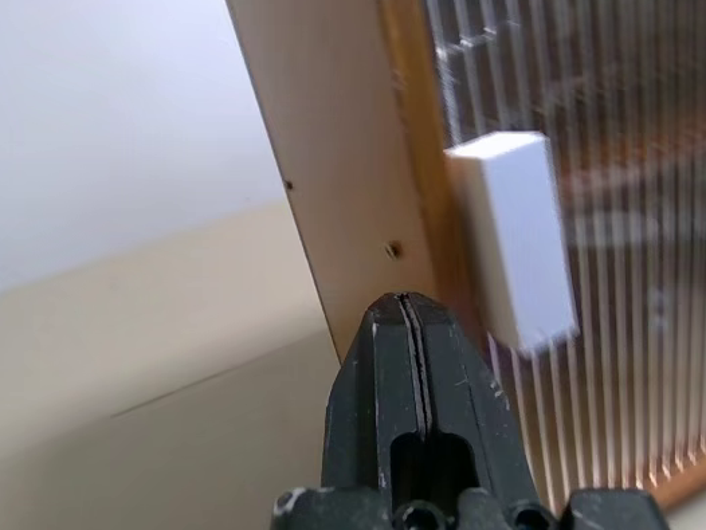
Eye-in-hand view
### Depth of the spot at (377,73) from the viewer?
11.7 centimeters

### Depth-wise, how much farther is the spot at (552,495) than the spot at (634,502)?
10.7 centimeters

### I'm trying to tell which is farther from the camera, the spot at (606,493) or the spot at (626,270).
the spot at (626,270)

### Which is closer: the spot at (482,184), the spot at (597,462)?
the spot at (482,184)

